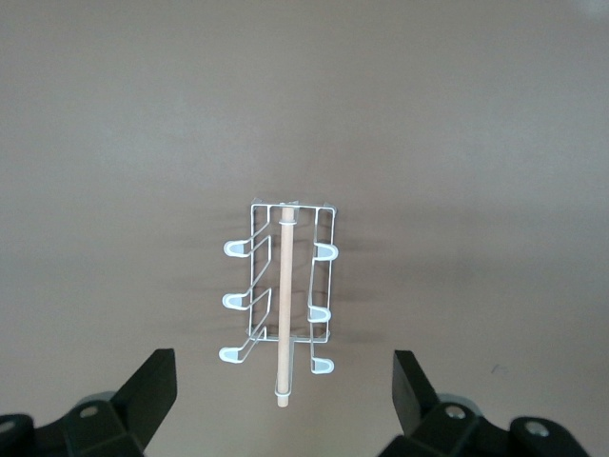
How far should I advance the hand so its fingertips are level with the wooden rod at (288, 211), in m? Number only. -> 0.261
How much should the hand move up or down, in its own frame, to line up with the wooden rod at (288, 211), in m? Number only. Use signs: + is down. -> -0.063
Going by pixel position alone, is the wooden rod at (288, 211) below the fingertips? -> no
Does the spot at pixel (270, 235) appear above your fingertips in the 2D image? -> yes
